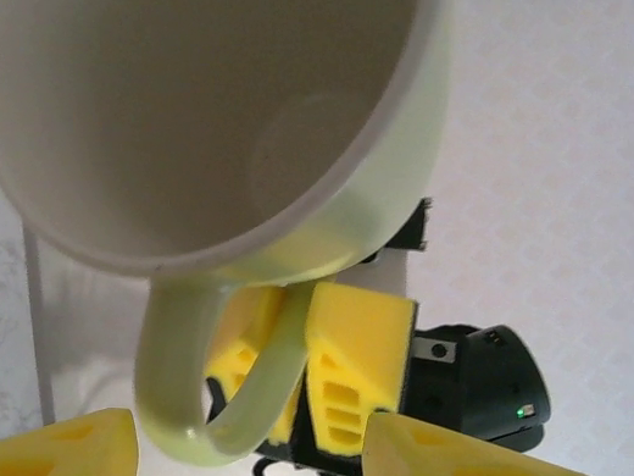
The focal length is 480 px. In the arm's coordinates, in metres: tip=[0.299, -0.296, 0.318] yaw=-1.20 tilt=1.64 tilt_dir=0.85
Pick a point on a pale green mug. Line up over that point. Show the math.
Pale green mug: at (209, 147)
Where the gripper would land: (238, 436)
Gap right in the image ≈ -0.067 m
Gap up in the image ≈ 0.039 m
Image right, in the arm's axes = (cos(yaw), sin(yaw)) = (cos(-1.20), sin(-1.20)) = (0.362, -0.932)
Image up, in the arm's axes = (-sin(yaw), cos(yaw)) = (0.932, 0.362)
Move = gap right × image right + gap up × image up = -0.067 × (0.362, -0.932) + 0.039 × (0.932, 0.362) = (0.012, 0.077) m
Goal = tip + move = (0.299, -0.296) + (0.012, 0.077) = (0.311, -0.219) m
Length of the move = √(0.012² + 0.077²) = 0.078 m
Already lined up (within 0.02 m)? 0.078 ≥ 0.02, so no
